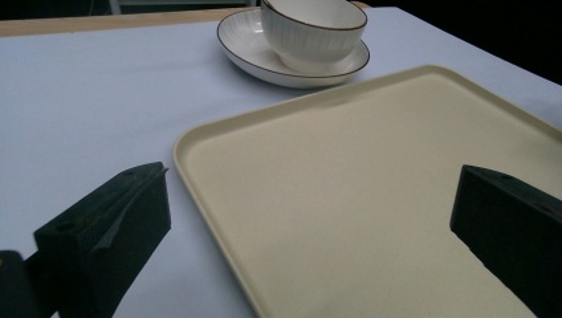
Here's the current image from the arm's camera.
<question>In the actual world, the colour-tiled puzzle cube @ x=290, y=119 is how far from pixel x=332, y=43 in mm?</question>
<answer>Not in view</answer>
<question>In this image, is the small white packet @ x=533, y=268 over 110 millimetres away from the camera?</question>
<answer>No small white packet visible</answer>
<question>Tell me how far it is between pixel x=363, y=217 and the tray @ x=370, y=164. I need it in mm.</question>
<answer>59 millimetres</answer>
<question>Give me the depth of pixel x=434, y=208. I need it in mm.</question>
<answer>230 millimetres</answer>
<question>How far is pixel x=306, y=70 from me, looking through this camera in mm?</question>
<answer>320 millimetres</answer>
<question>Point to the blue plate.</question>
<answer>Not found</answer>
